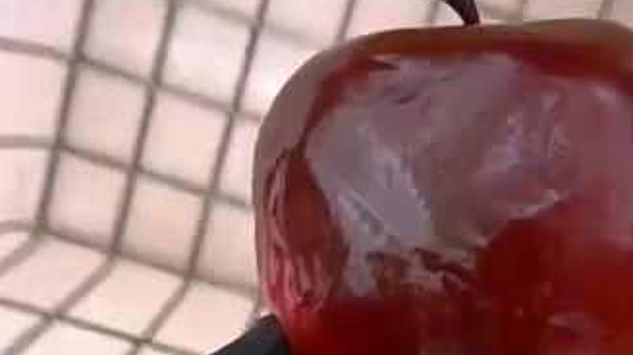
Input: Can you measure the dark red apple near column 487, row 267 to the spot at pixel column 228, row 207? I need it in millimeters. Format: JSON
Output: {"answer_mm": 147}
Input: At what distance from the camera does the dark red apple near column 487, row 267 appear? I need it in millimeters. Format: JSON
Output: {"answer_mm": 76}
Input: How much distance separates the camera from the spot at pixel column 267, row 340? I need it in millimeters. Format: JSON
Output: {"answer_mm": 92}
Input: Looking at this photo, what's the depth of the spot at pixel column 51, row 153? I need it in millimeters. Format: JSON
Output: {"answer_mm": 220}
